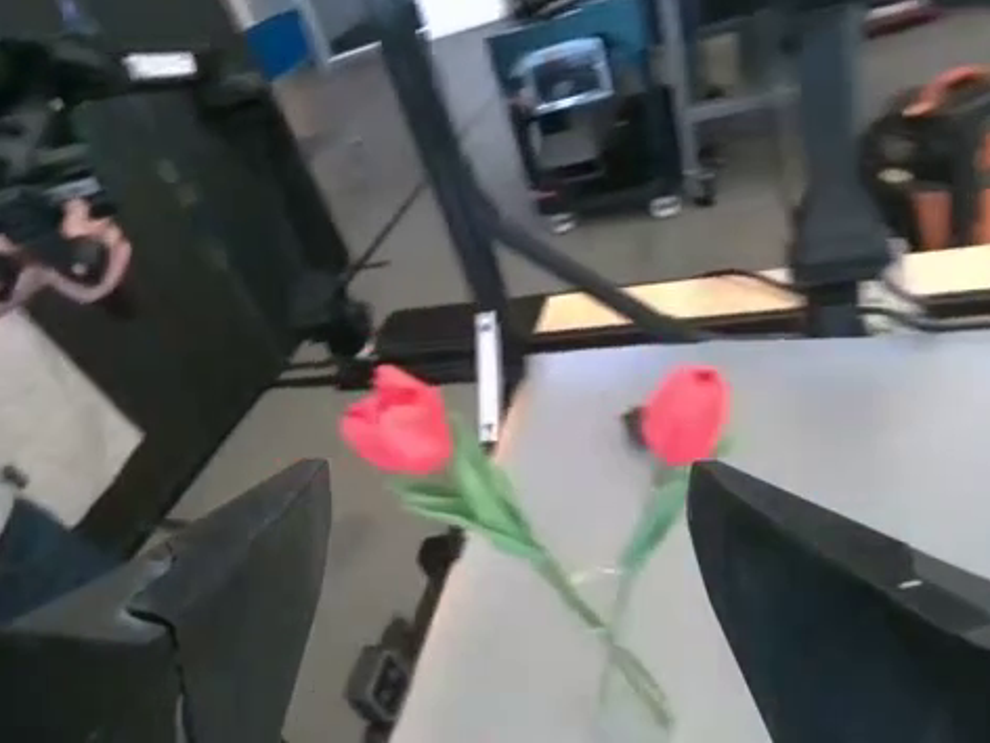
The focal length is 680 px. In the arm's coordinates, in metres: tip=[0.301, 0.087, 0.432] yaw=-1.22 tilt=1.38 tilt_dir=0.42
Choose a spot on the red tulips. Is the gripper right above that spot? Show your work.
Red tulips: at (410, 431)
Spot straight below the gripper: below the image
Error right in the image ≈ -0.075 m
Error up in the image ≈ 0.185 m
Image right, in the arm's axes = (cos(yaw), sin(yaw)) = (cos(-1.22), sin(-1.22)) = (0.344, -0.939)
Image up, in the arm's axes = (-sin(yaw), cos(yaw)) = (0.939, 0.344)
Move = error right * image right + error up * image up = -0.075 * (0.344, -0.939) + 0.185 * (0.939, 0.344) = (0.148, 0.134) m
Target = tip + move = (0.301, 0.087) + (0.148, 0.134) = (0.449, 0.221) m
Distance to move = sqrt(0.148^2 + 0.134^2) = 0.200 m
Lined up (within 0.02 m)? 0.200 >= 0.02, so no
